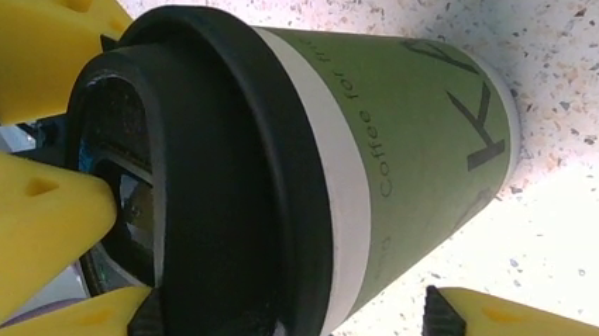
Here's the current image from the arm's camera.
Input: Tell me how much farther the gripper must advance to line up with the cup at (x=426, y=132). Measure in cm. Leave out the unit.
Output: 4.3
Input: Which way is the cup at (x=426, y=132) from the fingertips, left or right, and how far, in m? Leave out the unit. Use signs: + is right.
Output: +0.030
